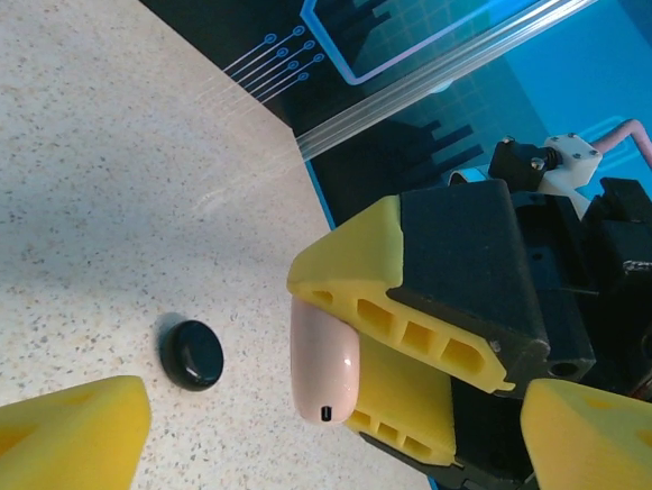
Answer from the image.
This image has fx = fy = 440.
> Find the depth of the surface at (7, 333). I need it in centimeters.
20.9 centimeters.
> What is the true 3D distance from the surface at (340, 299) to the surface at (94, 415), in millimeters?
About 61 millimeters apart.
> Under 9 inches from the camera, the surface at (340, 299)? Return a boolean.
true
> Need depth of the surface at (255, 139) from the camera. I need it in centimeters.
I'd say 63.9 centimeters.
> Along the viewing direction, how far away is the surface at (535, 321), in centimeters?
Its depth is about 9.2 centimeters.
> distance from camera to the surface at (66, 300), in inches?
9.7 inches, roughly.
